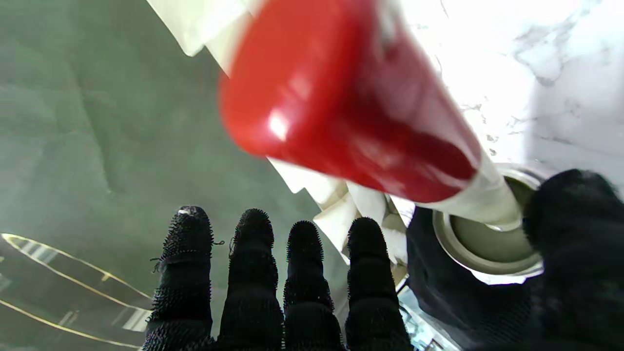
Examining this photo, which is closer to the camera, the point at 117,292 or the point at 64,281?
the point at 64,281

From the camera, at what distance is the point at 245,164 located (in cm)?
67.1

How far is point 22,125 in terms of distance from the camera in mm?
398

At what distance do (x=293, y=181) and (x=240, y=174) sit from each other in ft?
0.513

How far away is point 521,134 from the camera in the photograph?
11.71 inches

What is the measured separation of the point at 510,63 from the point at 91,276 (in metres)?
0.781

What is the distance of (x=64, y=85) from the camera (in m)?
0.411

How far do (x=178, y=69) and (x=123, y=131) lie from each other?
15.4 centimetres

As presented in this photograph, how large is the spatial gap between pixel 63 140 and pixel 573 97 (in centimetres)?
67.3

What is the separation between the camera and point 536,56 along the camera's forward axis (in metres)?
0.230

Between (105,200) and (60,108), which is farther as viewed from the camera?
(105,200)

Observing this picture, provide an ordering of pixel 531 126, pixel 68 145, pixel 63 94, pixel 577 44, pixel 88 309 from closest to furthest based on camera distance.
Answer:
pixel 577 44 → pixel 531 126 → pixel 63 94 → pixel 68 145 → pixel 88 309

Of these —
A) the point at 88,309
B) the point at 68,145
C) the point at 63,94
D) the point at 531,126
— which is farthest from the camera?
the point at 88,309

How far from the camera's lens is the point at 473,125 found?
33.9 centimetres

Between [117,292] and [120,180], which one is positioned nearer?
[120,180]

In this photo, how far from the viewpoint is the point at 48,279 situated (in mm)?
508

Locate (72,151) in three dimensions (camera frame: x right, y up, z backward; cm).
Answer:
(-40.0, 4.7, -45.3)

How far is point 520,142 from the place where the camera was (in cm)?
30.6

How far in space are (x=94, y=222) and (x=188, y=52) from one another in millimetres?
383

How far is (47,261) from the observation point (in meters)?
0.503

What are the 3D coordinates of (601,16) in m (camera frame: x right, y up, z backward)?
(0.208, 0.114, -0.181)

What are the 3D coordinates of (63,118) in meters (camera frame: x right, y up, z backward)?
(-0.392, 0.098, -0.426)

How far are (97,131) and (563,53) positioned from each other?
0.627 meters
